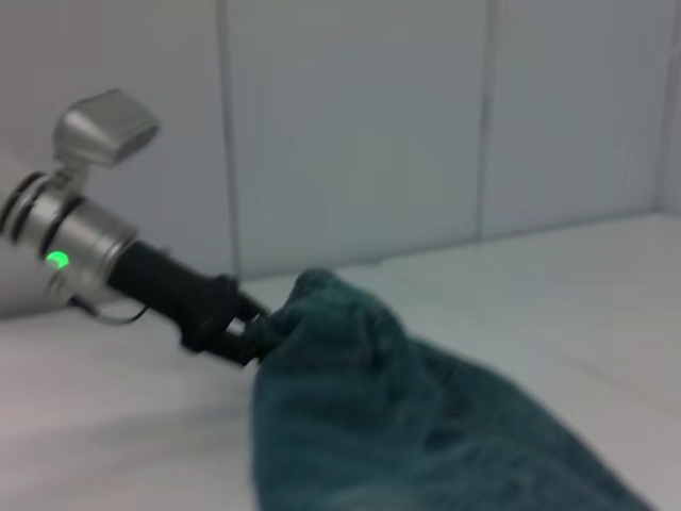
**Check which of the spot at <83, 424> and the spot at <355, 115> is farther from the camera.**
the spot at <355, 115>

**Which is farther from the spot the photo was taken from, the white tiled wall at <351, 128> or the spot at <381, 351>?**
the white tiled wall at <351, 128>

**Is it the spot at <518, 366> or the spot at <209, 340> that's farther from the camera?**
the spot at <518, 366>

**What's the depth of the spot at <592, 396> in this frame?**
about 52.8 cm

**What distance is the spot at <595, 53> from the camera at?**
about 102.7 cm

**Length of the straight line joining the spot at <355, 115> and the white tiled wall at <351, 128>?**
about 1.8 cm

